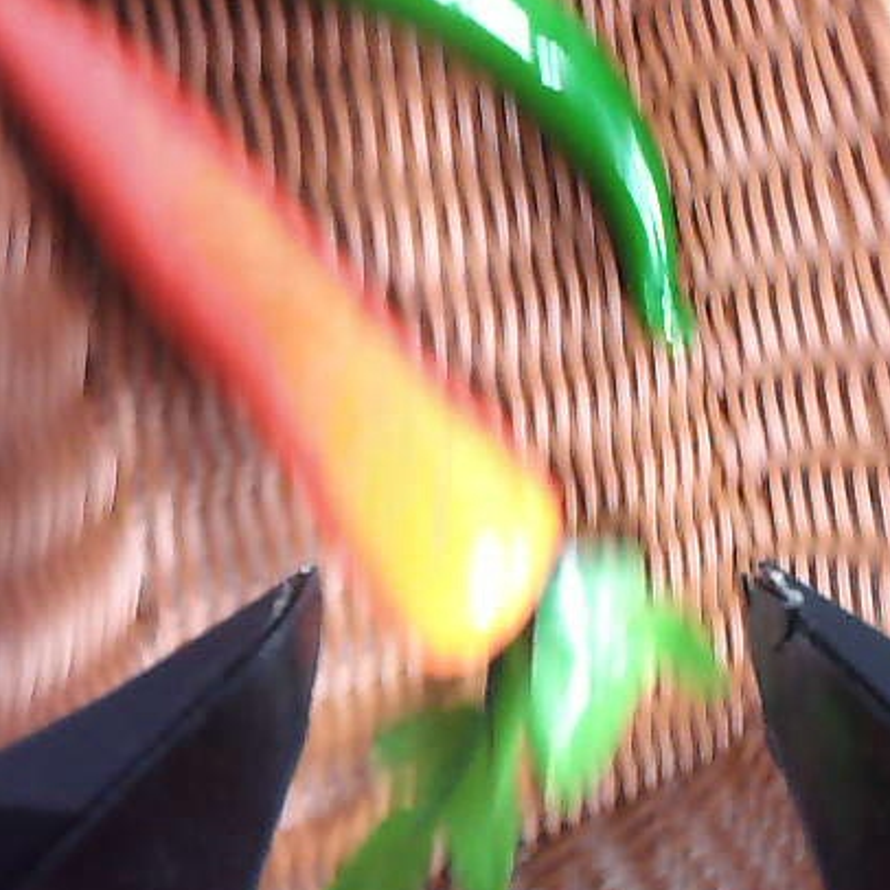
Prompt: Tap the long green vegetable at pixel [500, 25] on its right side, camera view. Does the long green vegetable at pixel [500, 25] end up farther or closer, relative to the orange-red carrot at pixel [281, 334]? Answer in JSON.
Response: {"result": "closer"}

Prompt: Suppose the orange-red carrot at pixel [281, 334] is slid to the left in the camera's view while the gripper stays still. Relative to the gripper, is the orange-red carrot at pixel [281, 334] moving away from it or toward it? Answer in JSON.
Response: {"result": "away from it"}

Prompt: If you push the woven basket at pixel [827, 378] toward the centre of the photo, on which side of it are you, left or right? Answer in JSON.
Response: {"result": "right"}

